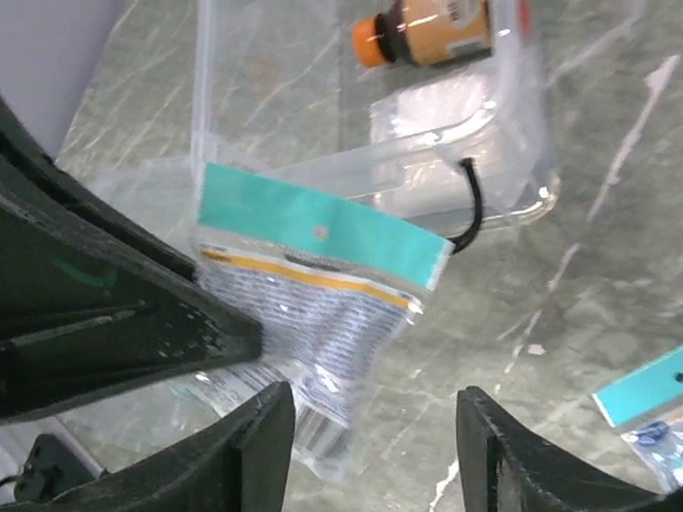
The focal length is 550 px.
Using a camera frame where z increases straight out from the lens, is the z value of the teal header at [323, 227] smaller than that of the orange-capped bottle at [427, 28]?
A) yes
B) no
A
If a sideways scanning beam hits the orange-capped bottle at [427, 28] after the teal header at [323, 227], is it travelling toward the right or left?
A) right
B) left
A
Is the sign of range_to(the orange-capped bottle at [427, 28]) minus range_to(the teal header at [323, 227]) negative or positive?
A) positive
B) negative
A
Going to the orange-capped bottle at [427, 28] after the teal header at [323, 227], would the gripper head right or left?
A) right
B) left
A
